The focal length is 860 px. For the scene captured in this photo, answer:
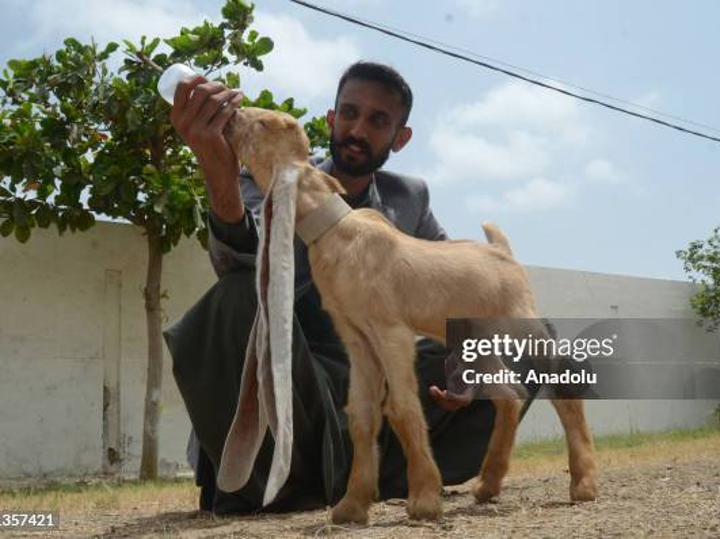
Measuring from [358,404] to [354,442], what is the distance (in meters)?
0.11

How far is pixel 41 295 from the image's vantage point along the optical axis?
7236 mm

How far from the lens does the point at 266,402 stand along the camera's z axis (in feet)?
7.68

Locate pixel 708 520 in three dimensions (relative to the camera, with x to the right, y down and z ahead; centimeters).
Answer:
(95, 68, 232)

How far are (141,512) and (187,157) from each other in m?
4.27

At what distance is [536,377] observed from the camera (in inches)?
127

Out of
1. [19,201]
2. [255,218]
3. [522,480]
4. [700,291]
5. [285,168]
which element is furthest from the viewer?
[700,291]

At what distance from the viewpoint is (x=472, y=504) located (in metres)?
3.09

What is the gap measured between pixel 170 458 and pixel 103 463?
25.9 inches

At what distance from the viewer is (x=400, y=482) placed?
3496mm

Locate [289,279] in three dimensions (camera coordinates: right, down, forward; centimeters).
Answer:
(-20, 3, 242)

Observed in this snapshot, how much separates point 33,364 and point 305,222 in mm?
5327

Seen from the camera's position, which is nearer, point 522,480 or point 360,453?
point 360,453

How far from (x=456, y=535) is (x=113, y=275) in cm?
589

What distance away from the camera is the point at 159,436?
7.66 meters

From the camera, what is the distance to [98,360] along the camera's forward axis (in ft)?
24.6

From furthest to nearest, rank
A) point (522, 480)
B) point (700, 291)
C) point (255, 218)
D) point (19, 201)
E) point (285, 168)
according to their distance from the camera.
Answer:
point (700, 291)
point (19, 201)
point (522, 480)
point (255, 218)
point (285, 168)

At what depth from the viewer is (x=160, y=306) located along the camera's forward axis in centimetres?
754

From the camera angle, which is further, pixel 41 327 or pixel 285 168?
pixel 41 327

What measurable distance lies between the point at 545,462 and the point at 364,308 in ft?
12.0

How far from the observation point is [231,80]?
6.92m

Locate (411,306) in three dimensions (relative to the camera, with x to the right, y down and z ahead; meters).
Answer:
(0.15, 0.11, 2.54)
